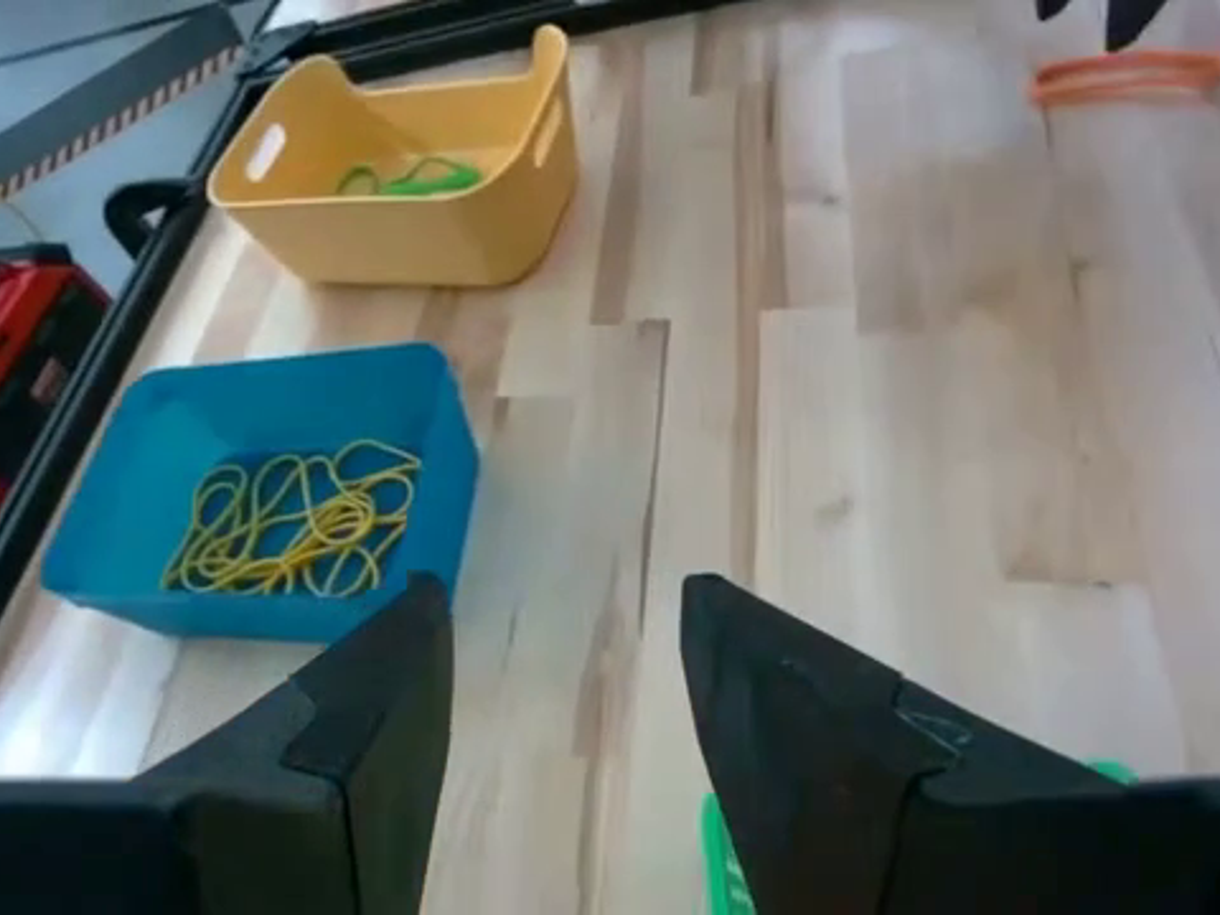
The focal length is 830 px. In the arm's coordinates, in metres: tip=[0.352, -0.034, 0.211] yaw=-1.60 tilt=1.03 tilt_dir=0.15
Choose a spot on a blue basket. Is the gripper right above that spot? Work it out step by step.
Blue basket: at (202, 418)
Where the gripper would land: (715, 897)
Gap right in the picture ≈ -0.232 m
Gap up in the picture ≈ 0.239 m
Picture right, in the arm's axes = (cos(yaw), sin(yaw)) = (cos(-1.60), sin(-1.60)) = (-0.029, -1.000)
Picture up, in the arm's axes = (-sin(yaw), cos(yaw)) = (1.000, -0.029)
Move = gap right * picture right + gap up * picture up = -0.232 * (-0.029, -1.000) + 0.239 * (1.000, -0.029) = (0.246, 0.225) m
Target = tip + move = (0.352, -0.034) + (0.246, 0.225) = (0.598, 0.191) m
Length of the move = sqrt(0.246^2 + 0.225^2) = 0.333 m
Lined up (within 0.02 m)? 0.333 >= 0.02, so no
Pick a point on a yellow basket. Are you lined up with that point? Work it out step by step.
Yellow basket: at (468, 237)
Where the gripper would land: (715, 897)
Gap right in the picture ≈ -0.073 m
Gap up in the picture ≈ 0.307 m
Picture right, in the arm's axes = (cos(yaw), sin(yaw)) = (cos(-1.60), sin(-1.60)) = (-0.029, -1.000)
Picture up, in the arm's axes = (-sin(yaw), cos(yaw)) = (1.000, -0.029)
Move = gap right * picture right + gap up * picture up = -0.073 * (-0.029, -1.000) + 0.307 * (1.000, -0.029) = (0.309, 0.064) m
Target = tip + move = (0.352, -0.034) + (0.309, 0.064) = (0.661, 0.030) m
Length of the move = sqrt(0.309^2 + 0.064^2) = 0.316 m
Lined up (within 0.02 m)? 0.316 >= 0.02, so no
